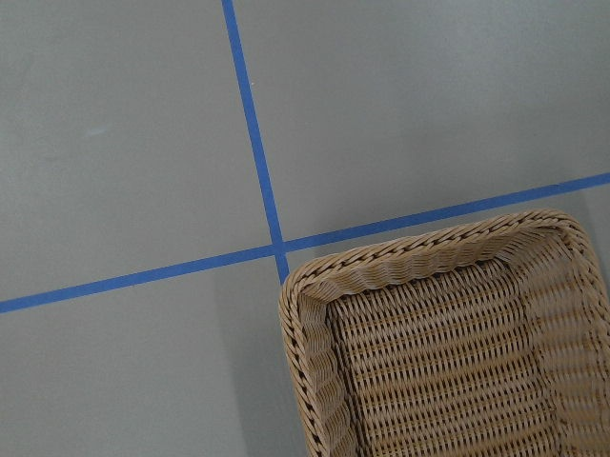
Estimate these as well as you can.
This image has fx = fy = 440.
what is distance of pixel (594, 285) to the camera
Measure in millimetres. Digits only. 339
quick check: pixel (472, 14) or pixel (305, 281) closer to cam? pixel (305, 281)
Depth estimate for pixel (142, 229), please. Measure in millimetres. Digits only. 404
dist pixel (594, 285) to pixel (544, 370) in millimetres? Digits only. 90
